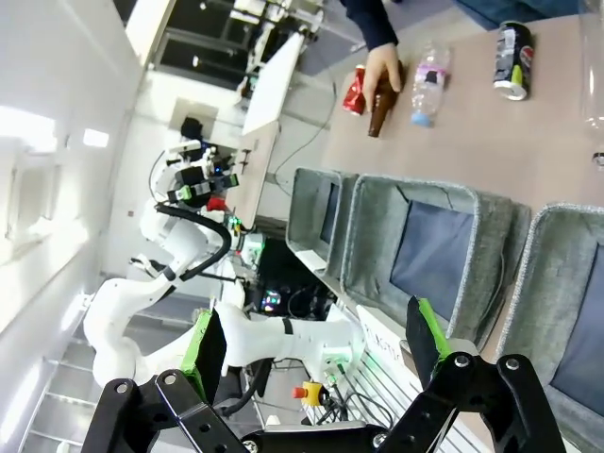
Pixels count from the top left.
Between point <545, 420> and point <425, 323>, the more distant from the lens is point <425, 323>.
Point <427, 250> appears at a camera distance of 54.6 cm.
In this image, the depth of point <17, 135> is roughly 210.2 cm.
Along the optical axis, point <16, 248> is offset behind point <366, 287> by 172.5 cm.
